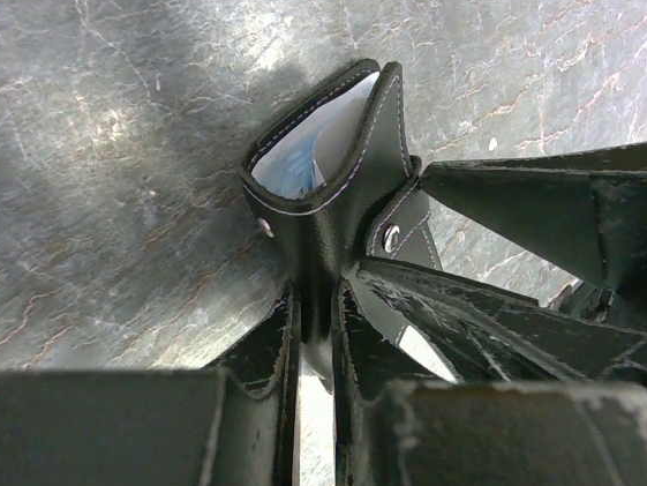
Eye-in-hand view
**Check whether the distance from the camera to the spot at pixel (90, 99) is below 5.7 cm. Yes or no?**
no

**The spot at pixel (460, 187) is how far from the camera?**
about 15.2 cm

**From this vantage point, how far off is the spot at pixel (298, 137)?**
about 13.4 cm

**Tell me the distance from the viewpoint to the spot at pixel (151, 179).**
about 11.8 cm

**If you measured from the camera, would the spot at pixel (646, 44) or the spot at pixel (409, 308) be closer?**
the spot at pixel (409, 308)

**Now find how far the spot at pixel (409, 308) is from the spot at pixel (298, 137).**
about 6.1 cm

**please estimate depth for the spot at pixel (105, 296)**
about 11.8 cm

